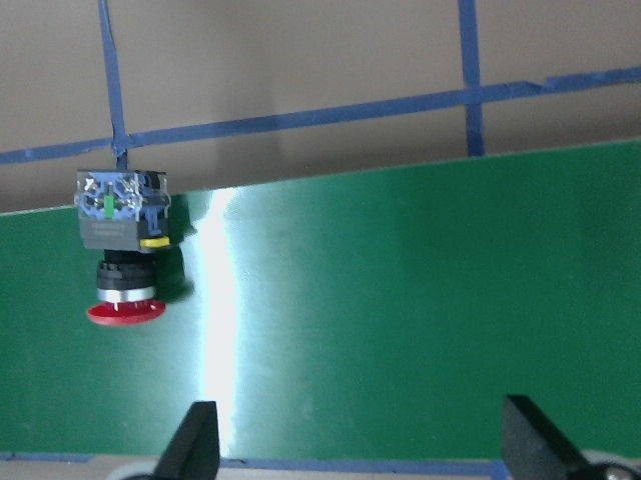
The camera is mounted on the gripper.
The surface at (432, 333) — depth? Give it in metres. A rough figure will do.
0.24 m
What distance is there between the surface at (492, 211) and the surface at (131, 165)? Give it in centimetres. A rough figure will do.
25 cm
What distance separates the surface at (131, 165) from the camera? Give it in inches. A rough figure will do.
13 in
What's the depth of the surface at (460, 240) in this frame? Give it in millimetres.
230 mm
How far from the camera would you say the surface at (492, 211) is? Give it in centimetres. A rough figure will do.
22 cm
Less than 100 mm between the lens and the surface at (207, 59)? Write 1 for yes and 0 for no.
0
